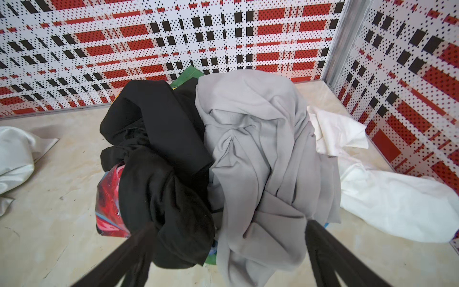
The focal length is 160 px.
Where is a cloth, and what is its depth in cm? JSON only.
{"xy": [152, 124], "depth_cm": 25.7}
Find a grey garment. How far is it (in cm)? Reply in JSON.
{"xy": [275, 186], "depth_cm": 19.8}
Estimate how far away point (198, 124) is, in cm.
30.6
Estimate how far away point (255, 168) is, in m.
0.21
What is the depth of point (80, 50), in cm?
44.2
